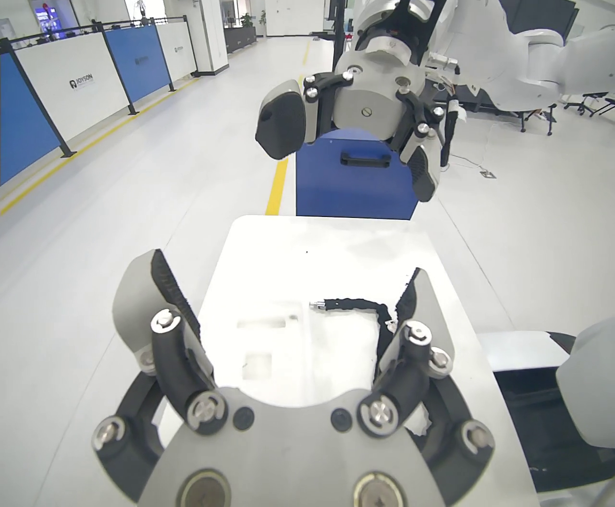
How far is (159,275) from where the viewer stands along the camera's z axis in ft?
0.305

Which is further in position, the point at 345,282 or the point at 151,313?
the point at 345,282

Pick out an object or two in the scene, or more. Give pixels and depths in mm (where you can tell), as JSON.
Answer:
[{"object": "tray", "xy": [288, 366], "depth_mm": 408}, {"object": "blue cabinet", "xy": [357, 196], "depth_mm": 751}, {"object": "cable lock", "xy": [357, 305]}, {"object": "table", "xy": [433, 270]}]

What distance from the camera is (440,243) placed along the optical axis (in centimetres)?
155.8

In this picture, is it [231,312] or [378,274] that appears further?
[378,274]

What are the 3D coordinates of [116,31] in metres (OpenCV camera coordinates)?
(-2.546, -3.226, 2.909)

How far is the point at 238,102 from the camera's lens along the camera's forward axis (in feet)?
11.826

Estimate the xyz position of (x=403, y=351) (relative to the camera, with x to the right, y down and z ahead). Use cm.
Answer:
(3.7, 3.2, 7.7)

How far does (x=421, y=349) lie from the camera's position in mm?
76

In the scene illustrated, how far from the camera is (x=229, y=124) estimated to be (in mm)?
2967

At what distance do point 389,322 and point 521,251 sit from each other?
1.722m

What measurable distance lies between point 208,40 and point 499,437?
22.246ft

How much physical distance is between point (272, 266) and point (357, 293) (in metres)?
0.223

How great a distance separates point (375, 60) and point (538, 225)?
7.866 ft

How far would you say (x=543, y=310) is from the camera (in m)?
1.208

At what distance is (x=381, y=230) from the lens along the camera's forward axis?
0.701 meters

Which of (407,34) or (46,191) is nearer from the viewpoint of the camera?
(407,34)

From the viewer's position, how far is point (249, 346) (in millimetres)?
432
